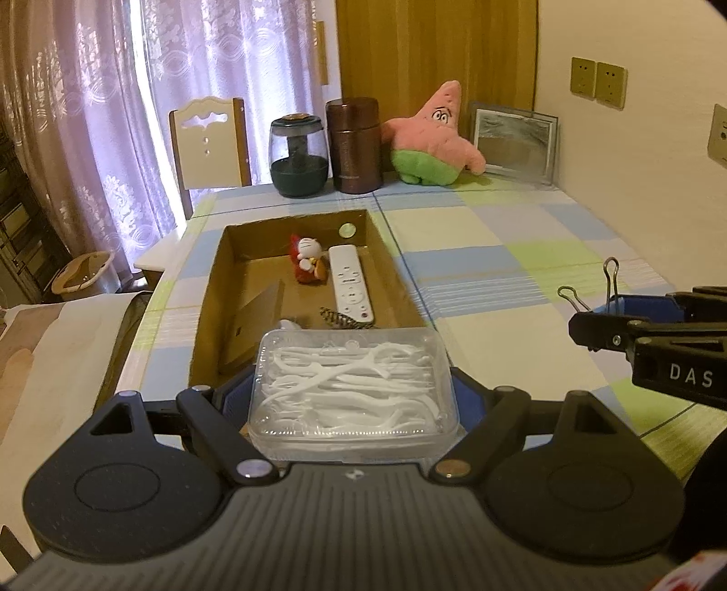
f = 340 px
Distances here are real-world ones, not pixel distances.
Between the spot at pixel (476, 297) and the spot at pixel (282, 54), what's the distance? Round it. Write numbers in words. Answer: one hundred thirty-nine centimetres
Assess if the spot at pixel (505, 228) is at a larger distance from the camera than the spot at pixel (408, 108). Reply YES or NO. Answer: NO
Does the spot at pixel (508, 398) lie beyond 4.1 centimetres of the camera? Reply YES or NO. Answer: YES
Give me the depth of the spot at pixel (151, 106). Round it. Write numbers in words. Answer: one hundred twenty-one centimetres
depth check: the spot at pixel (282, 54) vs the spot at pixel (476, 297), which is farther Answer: the spot at pixel (282, 54)
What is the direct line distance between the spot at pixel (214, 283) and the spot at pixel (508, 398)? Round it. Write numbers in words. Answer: thirty-six centimetres
